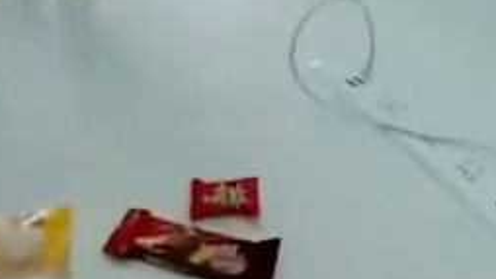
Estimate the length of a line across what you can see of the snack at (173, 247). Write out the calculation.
Actual size: about 9.5 cm
Endpoints: (113, 234), (275, 270)
Size in the image = sqrt((275 - 113)^2 + (270 - 234)^2) = 166 px
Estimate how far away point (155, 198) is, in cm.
26.6
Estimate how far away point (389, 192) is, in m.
0.26
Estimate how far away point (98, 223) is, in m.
0.25
